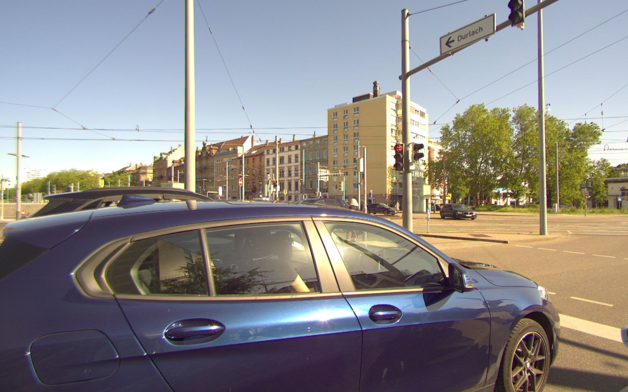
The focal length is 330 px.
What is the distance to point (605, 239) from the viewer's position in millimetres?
12467

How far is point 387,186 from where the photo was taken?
68.4 m

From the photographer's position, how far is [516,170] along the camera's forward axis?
206 feet

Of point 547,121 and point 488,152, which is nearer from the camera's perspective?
point 488,152

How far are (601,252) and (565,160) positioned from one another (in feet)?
217

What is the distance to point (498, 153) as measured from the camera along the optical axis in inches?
2378

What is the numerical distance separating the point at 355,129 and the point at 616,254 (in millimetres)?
65443

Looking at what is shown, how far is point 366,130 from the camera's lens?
70827 millimetres

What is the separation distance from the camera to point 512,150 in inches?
2307

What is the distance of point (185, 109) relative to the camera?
27.9 feet

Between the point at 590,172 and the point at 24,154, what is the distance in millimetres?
84178

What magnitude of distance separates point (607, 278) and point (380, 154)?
208ft

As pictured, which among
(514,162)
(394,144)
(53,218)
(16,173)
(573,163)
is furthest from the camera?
(514,162)

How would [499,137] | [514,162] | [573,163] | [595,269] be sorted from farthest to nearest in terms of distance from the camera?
[514,162] > [573,163] > [499,137] > [595,269]

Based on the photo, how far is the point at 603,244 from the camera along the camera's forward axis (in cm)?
1104

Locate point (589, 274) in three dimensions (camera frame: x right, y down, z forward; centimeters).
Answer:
(556, 153, 666)

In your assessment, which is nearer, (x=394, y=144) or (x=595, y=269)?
(x=595, y=269)

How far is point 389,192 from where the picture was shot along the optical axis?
228 ft

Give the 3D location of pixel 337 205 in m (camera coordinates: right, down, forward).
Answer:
(0.17, 0.06, 2.33)

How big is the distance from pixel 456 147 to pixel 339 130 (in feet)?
82.3

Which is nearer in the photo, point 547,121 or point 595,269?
point 595,269

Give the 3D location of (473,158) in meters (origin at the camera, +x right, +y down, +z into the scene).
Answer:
(29.63, -6.69, 61.61)

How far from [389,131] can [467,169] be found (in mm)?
17256
